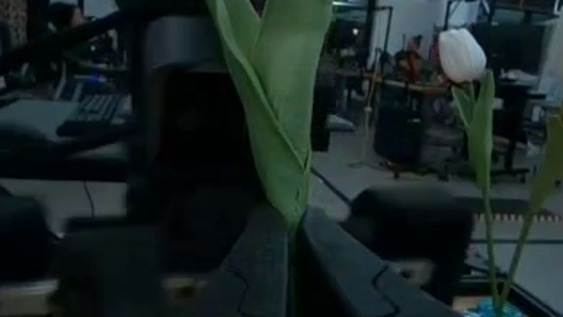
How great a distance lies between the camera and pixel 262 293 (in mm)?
67

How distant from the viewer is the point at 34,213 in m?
0.139

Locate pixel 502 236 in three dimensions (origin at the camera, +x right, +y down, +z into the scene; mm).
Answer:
(1441, 510, 3211)

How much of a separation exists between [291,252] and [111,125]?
910 millimetres

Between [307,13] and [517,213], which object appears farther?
[517,213]

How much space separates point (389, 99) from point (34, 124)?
14.589 ft

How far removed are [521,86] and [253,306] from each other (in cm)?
510.8

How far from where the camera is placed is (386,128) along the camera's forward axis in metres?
4.966

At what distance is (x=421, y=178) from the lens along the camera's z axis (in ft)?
14.202

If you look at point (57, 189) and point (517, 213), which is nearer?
point (57, 189)

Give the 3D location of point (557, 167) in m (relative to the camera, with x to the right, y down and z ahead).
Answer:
(0.165, 0.006, 0.295)

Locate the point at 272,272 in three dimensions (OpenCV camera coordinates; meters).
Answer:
(-0.002, 0.018, 0.073)

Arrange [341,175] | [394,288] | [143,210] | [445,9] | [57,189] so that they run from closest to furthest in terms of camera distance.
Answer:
[394,288]
[143,210]
[57,189]
[341,175]
[445,9]

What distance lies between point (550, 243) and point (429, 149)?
1868 millimetres

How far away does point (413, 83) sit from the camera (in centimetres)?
509.7

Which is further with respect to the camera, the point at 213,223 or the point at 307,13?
the point at 213,223

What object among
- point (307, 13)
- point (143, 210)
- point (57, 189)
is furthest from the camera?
point (57, 189)

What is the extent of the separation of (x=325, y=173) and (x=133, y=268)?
160.68 inches

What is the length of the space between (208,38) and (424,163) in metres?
4.741

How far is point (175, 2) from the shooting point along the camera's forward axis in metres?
0.196

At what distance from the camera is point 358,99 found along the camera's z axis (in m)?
5.354

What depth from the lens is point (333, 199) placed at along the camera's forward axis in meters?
3.565

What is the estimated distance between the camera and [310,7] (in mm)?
123
